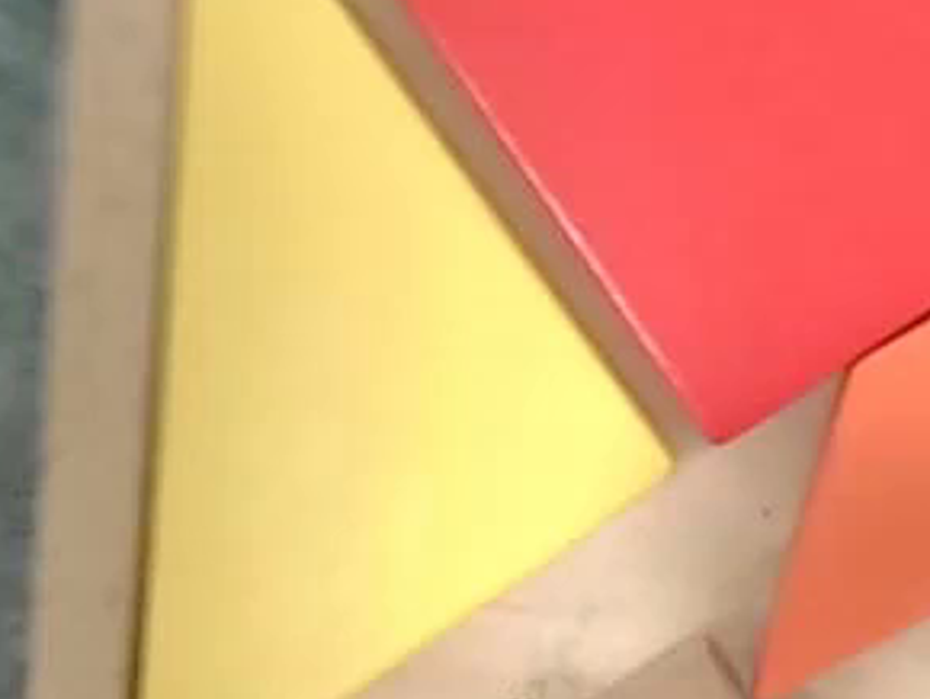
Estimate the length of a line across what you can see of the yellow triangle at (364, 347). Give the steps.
Physical span: about 4.2 cm
Endpoints: (157, 334), (602, 364)
Apparent span = sqrt((602 - 157)^2 + (364 - 334)^2) = 446 px
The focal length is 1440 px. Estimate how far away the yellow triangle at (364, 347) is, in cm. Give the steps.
Depth = focal length * physical span / apparent span = 1440 * 4.2 / 446 = 13.6 cm
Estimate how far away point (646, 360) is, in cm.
13.9
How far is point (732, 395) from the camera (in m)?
0.13
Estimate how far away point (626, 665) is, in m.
0.15
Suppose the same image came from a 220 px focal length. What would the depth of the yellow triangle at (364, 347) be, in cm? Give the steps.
Depth = focal length * physical span / apparent span = 220 * 4.2 / 446 = 2.1 cm
